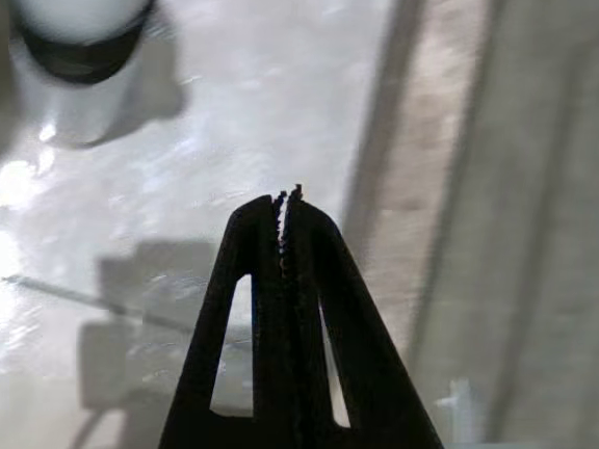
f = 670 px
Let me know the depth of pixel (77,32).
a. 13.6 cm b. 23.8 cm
b.
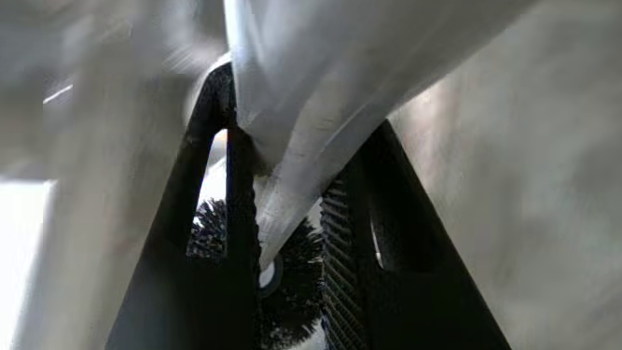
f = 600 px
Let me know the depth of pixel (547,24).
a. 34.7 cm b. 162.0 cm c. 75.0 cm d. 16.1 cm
c.
